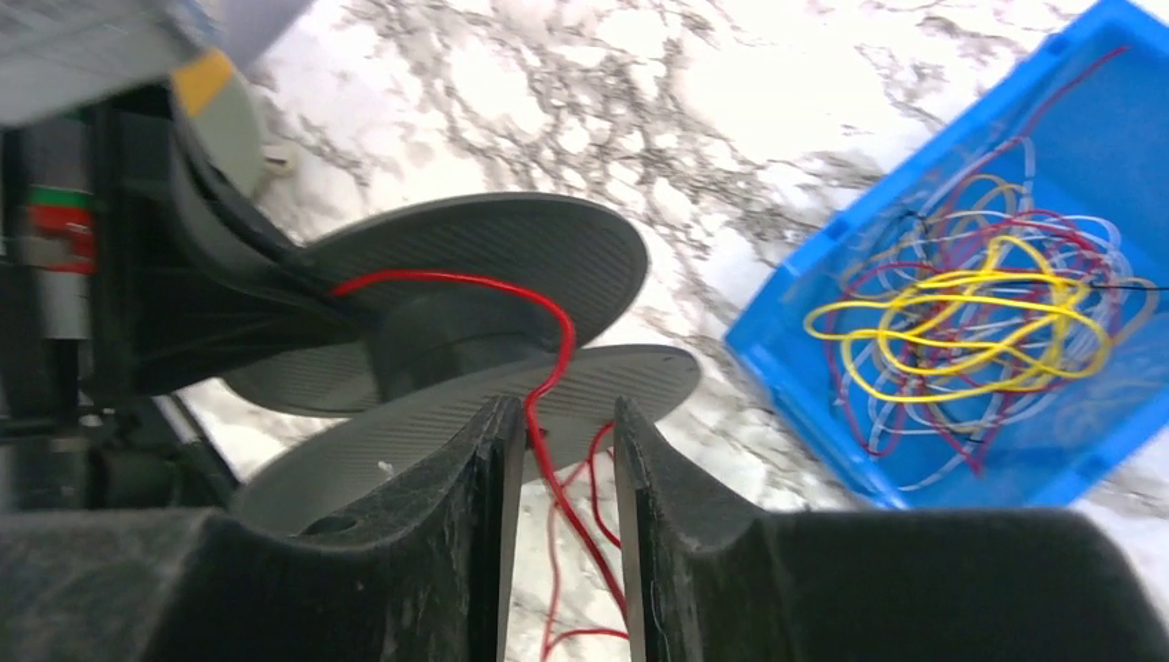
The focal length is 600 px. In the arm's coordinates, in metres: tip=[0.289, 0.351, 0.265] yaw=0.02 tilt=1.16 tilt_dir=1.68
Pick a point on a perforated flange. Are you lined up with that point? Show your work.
Perforated flange: at (346, 461)
Spot straight below the gripper: (659, 466)
Gap right in the image ≈ -0.076 m
Gap up in the image ≈ -0.009 m
Image right, in the arm's axes = (cos(yaw), sin(yaw)) = (cos(0.02), sin(0.02)) = (1.000, 0.020)
Image up, in the arm's axes = (-sin(yaw), cos(yaw)) = (-0.020, 1.000)
Move = gap right · image right + gap up · image up = -0.076 · (1.000, 0.020) + (-0.009) · (-0.020, 1.000) = (-0.076, -0.011) m
Target = tip + move = (0.289, 0.351) + (-0.076, -0.011) = (0.213, 0.340) m
Length of the move = √((-0.076)² + (-0.011)²) = 0.077 m
Lined up (within 0.02 m)? 0.077 ≥ 0.02, so no
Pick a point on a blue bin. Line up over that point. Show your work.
Blue bin: at (1102, 130)
Spot straight below the gripper: (659, 466)
Gap right in the image ≈ 0.248 m
Gap up in the image ≈ 0.168 m
Image right, in the arm's axes = (cos(yaw), sin(yaw)) = (cos(0.02), sin(0.02)) = (1.000, 0.020)
Image up, in the arm's axes = (-sin(yaw), cos(yaw)) = (-0.020, 1.000)
Move = gap right · image right + gap up · image up = 0.248 · (1.000, 0.020) + 0.168 · (-0.020, 1.000) = (0.245, 0.173) m
Target = tip + move = (0.289, 0.351) + (0.245, 0.173) = (0.534, 0.524) m
Length of the move = √(0.245² + 0.173²) = 0.300 m
Already lined up (within 0.02 m)? 0.300 ≥ 0.02, so no
